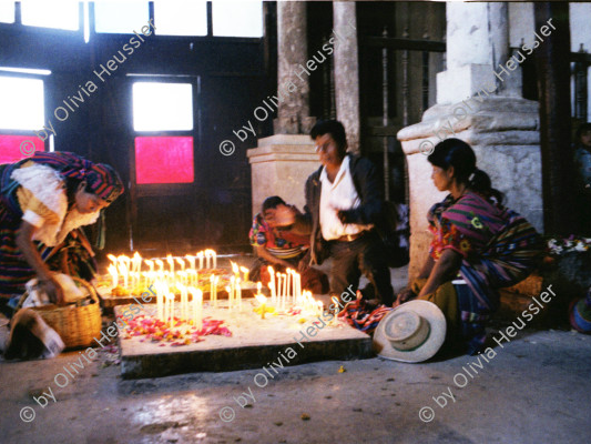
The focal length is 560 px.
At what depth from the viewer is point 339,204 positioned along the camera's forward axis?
4.79 metres

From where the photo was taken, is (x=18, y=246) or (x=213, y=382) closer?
(x=213, y=382)

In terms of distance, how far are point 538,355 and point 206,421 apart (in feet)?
7.55

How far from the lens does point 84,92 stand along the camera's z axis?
26.6 feet

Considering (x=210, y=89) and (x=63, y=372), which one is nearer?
(x=63, y=372)

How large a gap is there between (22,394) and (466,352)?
110 inches

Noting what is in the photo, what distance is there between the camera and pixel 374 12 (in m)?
9.11

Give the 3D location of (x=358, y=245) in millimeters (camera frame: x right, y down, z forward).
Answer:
(550, 207, 4870)

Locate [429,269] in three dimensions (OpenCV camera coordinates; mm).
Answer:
(1031, 362, 4308)

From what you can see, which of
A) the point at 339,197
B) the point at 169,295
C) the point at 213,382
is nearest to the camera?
the point at 213,382

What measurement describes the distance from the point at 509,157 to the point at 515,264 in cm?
158

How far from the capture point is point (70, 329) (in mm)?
3948

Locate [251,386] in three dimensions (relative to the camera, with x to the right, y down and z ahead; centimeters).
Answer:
(-26, 96, 325)

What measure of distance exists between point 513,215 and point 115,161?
6.18m

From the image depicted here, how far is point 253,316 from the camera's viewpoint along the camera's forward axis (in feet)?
14.5

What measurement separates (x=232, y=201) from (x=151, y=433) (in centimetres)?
648

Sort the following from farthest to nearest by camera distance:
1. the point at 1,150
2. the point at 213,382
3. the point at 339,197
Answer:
1. the point at 1,150
2. the point at 339,197
3. the point at 213,382

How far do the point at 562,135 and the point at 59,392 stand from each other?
4.39m

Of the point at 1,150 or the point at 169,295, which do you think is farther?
the point at 1,150

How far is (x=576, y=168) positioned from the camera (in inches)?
265

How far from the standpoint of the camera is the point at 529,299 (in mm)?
4654

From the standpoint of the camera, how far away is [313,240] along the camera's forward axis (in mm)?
5018

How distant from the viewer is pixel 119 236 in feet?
27.8
